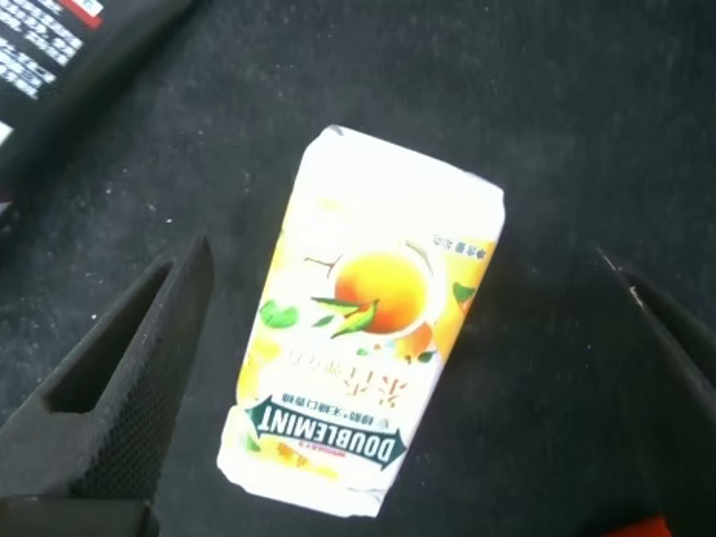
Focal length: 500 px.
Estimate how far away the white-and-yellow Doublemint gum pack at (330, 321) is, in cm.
10.3
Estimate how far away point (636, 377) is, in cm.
9.8
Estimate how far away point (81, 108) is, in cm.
11.5
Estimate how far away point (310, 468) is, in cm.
11.2
